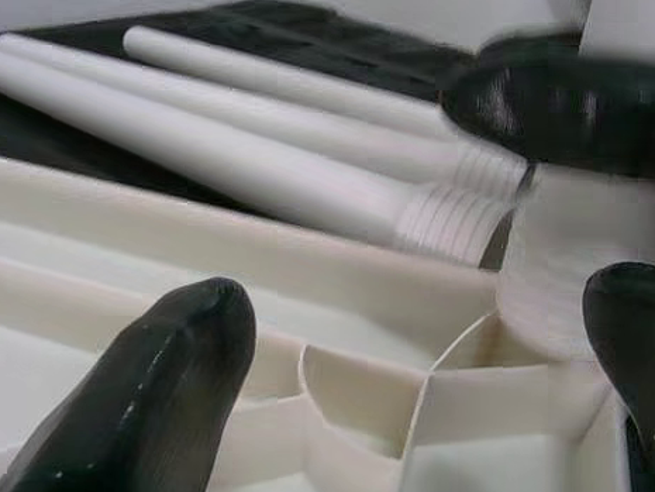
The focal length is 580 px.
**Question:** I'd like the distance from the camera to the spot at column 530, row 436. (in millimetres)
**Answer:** Roughly 182 mm.

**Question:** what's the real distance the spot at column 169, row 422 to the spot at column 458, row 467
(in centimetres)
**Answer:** It comes to 12.9 cm.

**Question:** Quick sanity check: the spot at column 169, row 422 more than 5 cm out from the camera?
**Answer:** Yes.

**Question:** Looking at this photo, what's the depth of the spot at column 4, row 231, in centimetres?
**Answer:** The spot at column 4, row 231 sits about 26.0 cm away.

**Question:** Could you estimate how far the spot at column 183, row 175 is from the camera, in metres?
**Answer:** Around 0.307 m.

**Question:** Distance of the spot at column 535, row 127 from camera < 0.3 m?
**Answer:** Yes.

